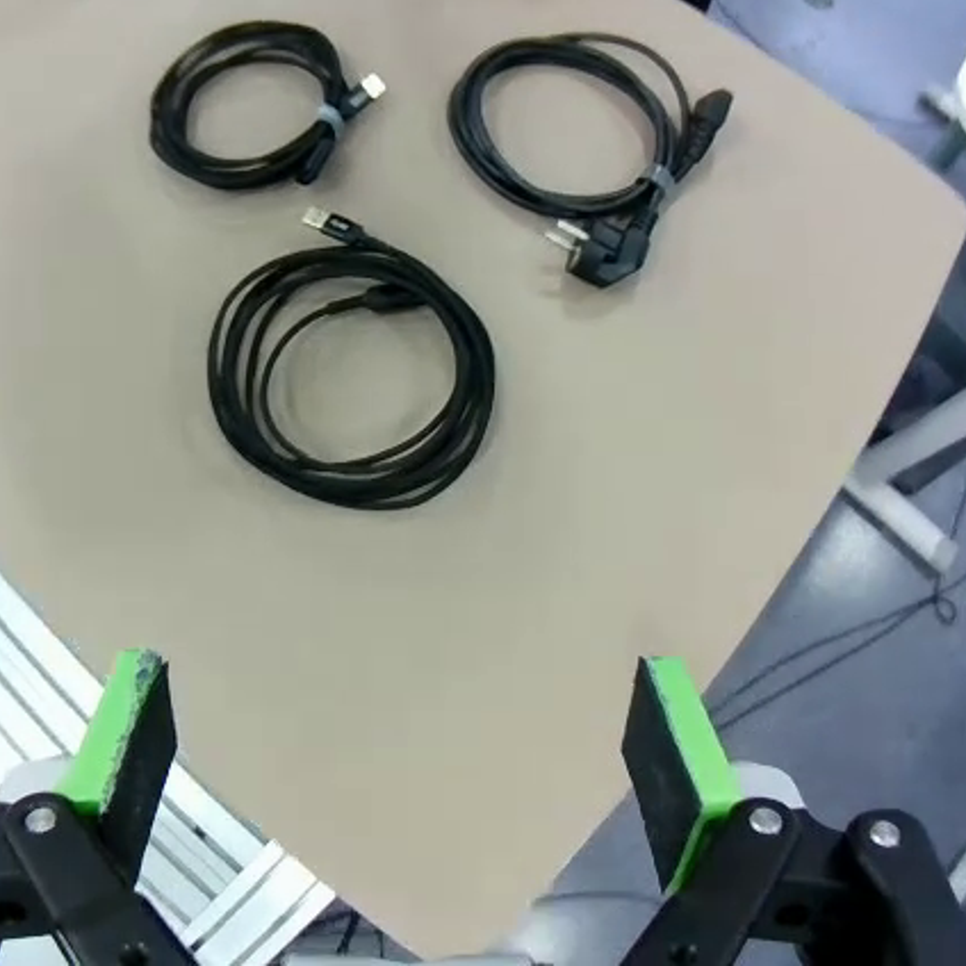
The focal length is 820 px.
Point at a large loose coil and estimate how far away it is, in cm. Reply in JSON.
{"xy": [240, 381], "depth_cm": 46.4}
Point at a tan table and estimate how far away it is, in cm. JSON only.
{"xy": [737, 397], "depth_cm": 44.0}
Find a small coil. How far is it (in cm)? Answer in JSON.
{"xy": [178, 112], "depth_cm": 51.4}
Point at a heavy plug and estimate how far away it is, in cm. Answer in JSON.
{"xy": [623, 249], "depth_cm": 44.9}
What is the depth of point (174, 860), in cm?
53.2
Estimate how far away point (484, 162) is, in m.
0.48
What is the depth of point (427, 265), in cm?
47.6
